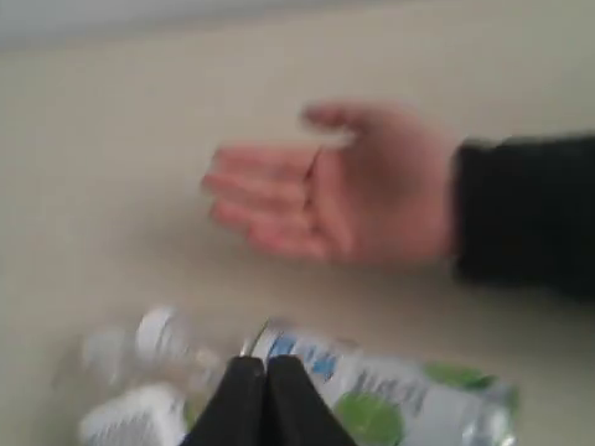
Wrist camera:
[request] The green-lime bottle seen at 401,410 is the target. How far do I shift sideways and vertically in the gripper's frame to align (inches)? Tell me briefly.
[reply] Go 3.0 in right and 5.2 in down.
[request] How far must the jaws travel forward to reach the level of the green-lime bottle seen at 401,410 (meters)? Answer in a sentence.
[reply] The forward distance from the fingertips along the approach axis to the green-lime bottle seen at 401,410 is 0.175 m.
